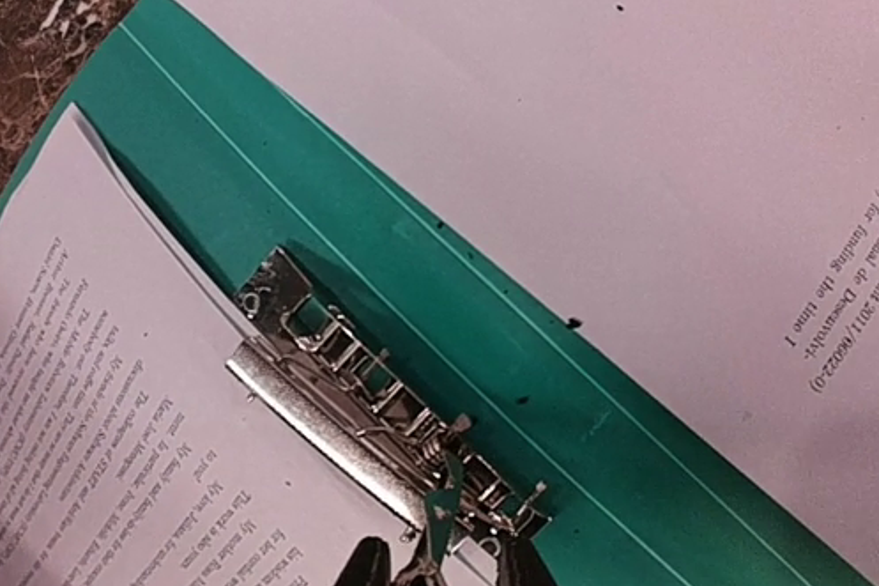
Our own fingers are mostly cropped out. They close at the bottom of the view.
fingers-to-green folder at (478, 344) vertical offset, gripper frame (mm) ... up: 6
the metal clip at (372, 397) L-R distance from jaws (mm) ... left: 18
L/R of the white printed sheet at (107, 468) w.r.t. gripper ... left
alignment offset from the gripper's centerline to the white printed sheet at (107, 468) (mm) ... left: 107, then down: 44
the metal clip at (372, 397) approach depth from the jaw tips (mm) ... 51
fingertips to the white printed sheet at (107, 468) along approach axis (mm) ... 56
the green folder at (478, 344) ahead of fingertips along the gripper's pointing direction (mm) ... 58
